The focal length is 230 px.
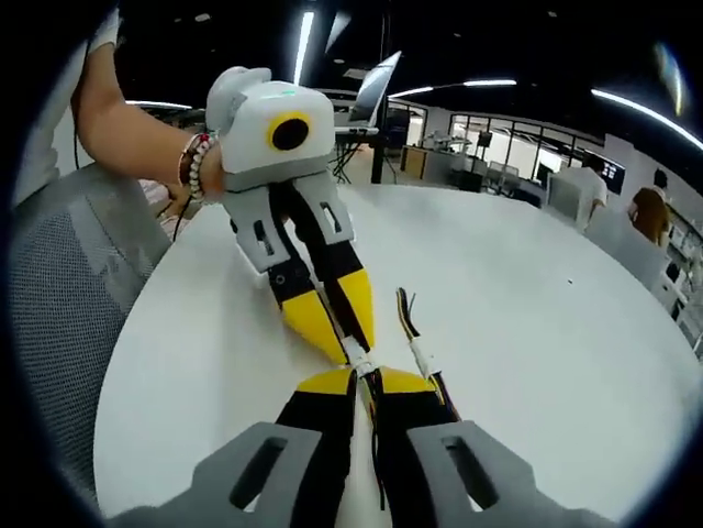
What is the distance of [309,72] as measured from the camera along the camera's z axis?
3961 mm

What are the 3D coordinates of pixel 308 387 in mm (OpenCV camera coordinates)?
(-22, 50, 86)

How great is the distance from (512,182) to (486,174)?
666 mm

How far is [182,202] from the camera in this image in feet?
2.83

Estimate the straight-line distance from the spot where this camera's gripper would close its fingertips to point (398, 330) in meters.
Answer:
0.06

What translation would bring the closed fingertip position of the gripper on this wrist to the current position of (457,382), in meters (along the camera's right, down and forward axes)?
(0.057, 0.025, 0.012)

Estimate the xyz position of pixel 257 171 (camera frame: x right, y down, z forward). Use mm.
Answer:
(-65, -61, 128)

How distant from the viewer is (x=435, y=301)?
0.21 meters

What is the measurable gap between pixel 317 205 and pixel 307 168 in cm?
2.8

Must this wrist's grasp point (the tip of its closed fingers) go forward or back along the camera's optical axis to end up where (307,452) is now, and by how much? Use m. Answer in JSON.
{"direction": "back", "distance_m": 0.082}

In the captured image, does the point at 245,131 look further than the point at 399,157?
No

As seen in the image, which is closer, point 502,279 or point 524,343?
point 524,343

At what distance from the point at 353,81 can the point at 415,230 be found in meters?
6.21

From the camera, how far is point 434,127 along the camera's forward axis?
5.47 meters

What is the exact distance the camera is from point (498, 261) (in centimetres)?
30.1

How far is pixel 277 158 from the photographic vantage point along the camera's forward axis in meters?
0.13

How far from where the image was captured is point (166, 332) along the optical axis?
140 mm

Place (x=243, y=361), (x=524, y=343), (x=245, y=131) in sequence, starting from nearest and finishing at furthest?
(x=245, y=131) → (x=243, y=361) → (x=524, y=343)

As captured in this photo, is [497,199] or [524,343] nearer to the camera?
[524,343]

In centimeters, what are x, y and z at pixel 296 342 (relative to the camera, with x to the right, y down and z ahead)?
(-4.7, 5.5, 16.0)

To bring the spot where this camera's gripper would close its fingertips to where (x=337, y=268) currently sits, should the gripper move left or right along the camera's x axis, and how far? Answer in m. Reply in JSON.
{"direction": "left", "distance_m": 0.025}

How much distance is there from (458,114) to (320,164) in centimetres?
719.9

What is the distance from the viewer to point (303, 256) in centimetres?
26.0

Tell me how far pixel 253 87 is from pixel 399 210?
366 millimetres

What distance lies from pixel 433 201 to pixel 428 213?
0.345 feet

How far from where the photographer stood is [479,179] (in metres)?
4.08

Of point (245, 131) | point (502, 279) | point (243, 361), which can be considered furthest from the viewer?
point (502, 279)
